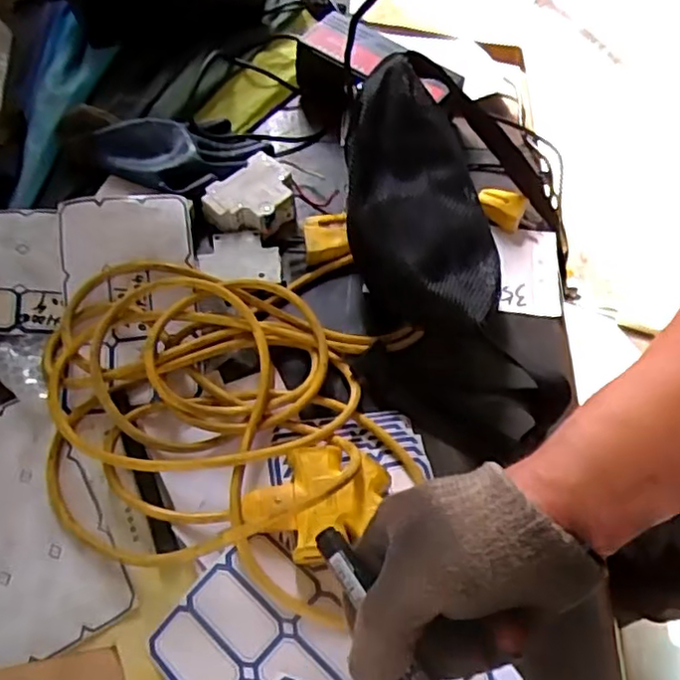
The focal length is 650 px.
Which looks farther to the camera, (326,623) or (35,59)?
(35,59)

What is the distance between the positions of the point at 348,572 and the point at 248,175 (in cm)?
42.9

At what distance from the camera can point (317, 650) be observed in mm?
444

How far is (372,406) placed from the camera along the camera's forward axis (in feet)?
1.835

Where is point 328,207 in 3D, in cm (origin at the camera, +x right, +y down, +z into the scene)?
(-1.2, -13.7, 67.2)

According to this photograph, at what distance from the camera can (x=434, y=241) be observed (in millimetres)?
548

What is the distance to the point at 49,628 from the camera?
45.7 cm

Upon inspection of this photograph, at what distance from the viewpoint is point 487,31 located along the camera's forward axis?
220.5 centimetres

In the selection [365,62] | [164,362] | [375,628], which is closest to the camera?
[375,628]

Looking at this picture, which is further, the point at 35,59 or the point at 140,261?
the point at 35,59

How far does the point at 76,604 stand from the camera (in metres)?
0.466

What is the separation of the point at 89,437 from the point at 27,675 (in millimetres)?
182

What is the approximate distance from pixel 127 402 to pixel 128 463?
70mm

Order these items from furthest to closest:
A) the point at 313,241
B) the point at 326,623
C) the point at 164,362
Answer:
the point at 313,241, the point at 164,362, the point at 326,623

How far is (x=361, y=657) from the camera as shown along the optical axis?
0.305 m

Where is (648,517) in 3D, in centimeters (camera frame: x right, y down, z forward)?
(15.3, 8.8, 32.3)

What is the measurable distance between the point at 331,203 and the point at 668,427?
1.438ft

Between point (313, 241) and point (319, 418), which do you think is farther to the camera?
point (313, 241)

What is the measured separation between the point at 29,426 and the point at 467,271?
1.251 feet

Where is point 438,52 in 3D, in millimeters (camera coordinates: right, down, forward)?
(123, -357, 808)

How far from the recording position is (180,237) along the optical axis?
2.006ft

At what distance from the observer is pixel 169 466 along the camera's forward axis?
494 mm

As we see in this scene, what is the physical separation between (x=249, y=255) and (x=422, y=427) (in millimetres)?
231
